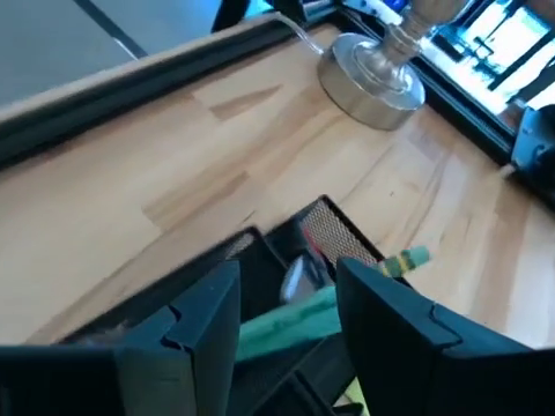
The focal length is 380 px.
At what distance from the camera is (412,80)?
1.489 feet

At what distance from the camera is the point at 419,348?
0.063 meters

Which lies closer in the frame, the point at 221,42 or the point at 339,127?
the point at 221,42

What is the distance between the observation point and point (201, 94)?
1.104 feet

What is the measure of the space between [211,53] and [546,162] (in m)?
0.446

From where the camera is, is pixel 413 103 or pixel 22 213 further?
pixel 413 103

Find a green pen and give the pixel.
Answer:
(288, 324)

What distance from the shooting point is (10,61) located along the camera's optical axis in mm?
1263

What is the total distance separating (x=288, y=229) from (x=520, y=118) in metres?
0.495

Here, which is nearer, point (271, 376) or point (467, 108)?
point (271, 376)

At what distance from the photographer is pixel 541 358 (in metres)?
0.040

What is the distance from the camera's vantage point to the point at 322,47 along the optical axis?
0.466 m

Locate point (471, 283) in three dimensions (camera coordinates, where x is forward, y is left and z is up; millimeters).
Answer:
(360, -181, -71)

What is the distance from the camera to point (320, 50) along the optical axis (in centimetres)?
45.8

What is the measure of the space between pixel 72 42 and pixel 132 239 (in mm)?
1560

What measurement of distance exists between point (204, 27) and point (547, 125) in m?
1.682

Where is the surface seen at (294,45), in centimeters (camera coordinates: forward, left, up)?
(45.0, -1.9, 19.4)

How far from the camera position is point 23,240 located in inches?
8.11
